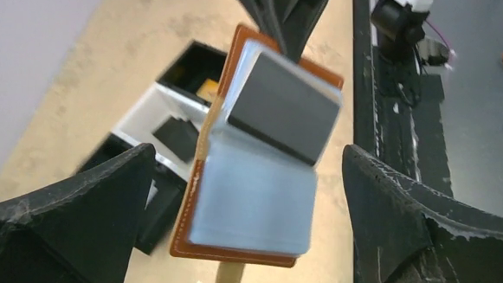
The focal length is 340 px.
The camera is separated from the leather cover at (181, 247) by 0.192 meters.
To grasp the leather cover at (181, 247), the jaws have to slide left.
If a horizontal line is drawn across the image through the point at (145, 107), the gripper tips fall below it.
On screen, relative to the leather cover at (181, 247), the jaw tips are higher.
